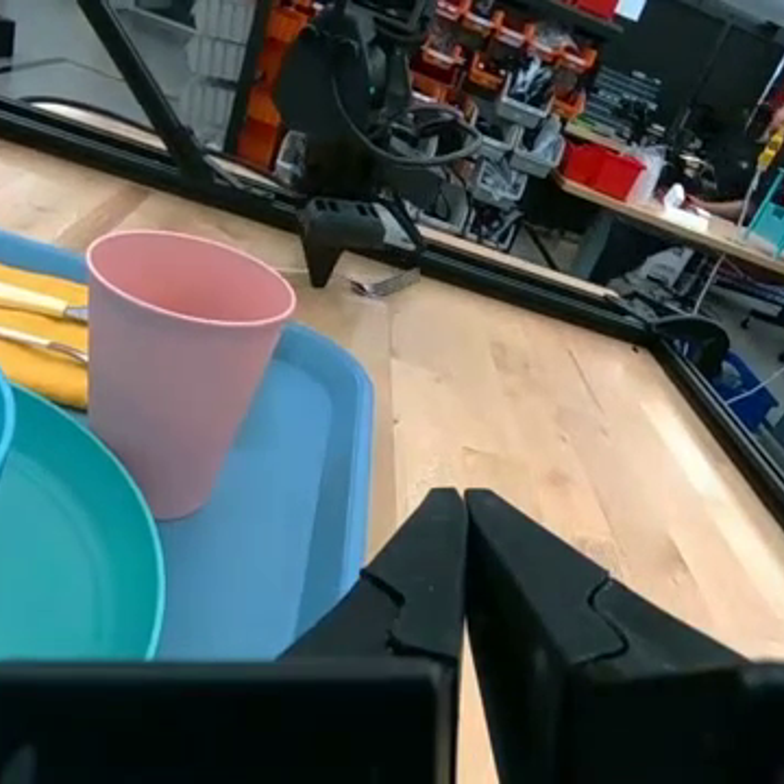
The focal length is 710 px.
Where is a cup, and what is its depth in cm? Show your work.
Pixel: (190, 297)
Edge pixels: (114, 452), (208, 241)
Size in the image = √((208 - 114)² + (452 - 241)²) = 231 px
True size ≈ 9.6 cm
Distance = focal length × true size / size in the image = 710 × 9.6 / 231 = 29.5 cm
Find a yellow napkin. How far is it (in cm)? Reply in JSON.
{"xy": [40, 369], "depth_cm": 34.8}
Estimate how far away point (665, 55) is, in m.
3.673
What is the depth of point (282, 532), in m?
0.335
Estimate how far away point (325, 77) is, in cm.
47.9
